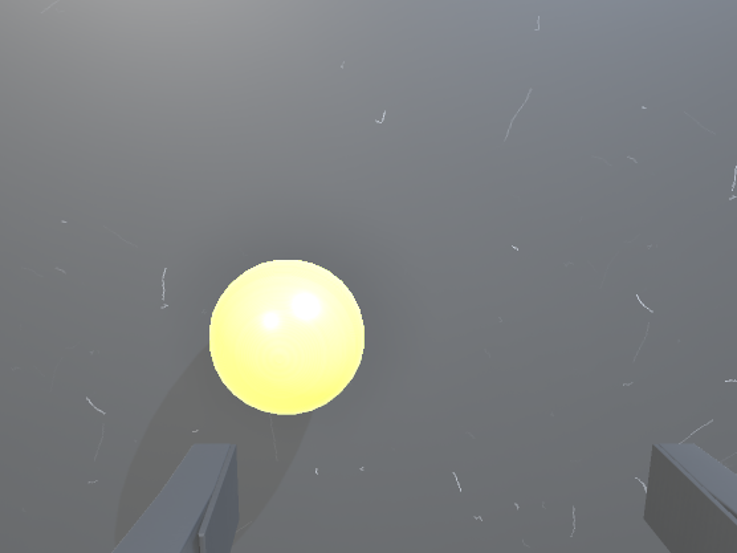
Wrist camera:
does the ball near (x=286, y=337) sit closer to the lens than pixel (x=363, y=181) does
Yes
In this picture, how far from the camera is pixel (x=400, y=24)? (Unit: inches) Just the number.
10.9
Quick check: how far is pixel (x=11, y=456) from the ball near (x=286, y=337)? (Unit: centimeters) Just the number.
17.5
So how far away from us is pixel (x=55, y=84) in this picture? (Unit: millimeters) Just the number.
277
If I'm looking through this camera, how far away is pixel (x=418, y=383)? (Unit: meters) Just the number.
0.305
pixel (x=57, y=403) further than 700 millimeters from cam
No
